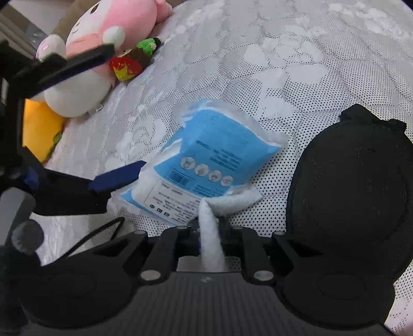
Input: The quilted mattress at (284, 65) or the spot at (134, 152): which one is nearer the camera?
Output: The quilted mattress at (284, 65).
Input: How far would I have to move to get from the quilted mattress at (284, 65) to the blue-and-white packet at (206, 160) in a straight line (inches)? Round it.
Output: About 6 inches.
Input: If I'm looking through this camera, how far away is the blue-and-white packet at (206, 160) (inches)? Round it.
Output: About 5 inches.
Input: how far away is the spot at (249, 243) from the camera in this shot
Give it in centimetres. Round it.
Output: About 8 centimetres.
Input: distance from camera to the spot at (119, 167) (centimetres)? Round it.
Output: About 25 centimetres.
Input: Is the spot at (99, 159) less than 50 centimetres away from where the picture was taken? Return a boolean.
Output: True
